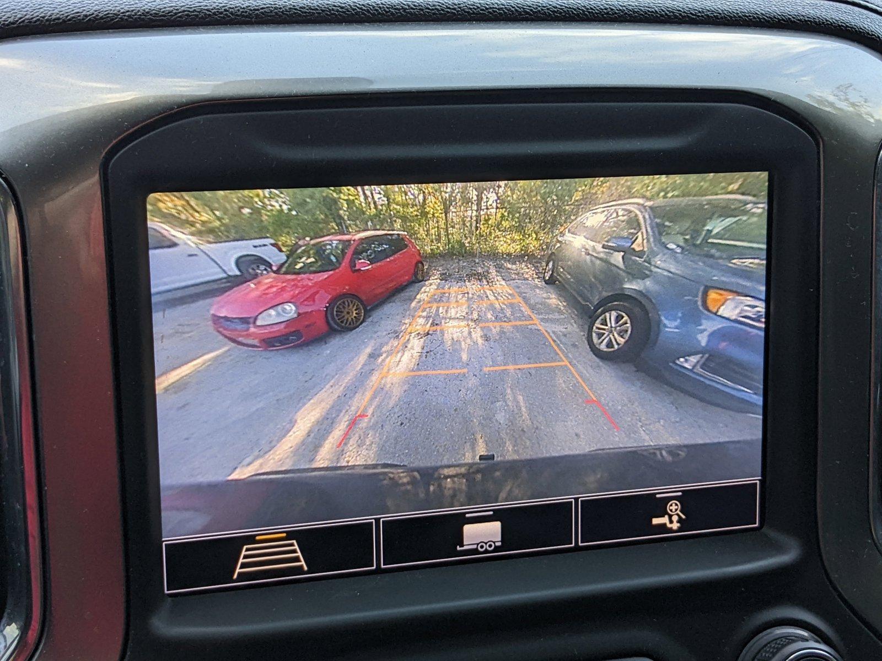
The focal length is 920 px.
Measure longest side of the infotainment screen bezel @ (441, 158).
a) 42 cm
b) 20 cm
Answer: b) 20 cm
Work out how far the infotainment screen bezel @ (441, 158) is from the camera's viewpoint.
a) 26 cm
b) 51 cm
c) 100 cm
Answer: a) 26 cm
